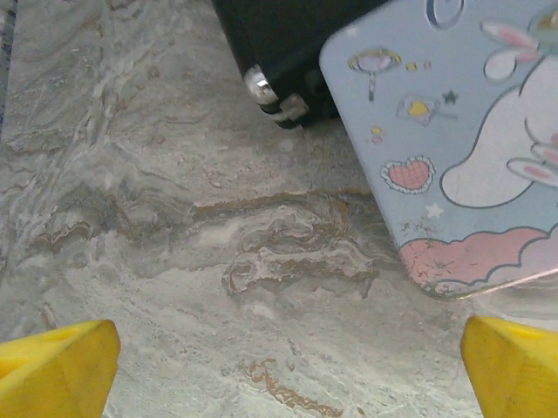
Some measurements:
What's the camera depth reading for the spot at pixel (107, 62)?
About 0.354 m.

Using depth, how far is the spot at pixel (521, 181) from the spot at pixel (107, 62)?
About 0.385 m.

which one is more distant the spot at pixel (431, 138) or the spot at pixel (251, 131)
The spot at pixel (251, 131).

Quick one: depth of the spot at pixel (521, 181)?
About 0.119 m.

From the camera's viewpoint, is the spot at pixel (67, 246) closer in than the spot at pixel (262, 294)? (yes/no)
No.

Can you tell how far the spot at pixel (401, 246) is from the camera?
About 0.130 m.

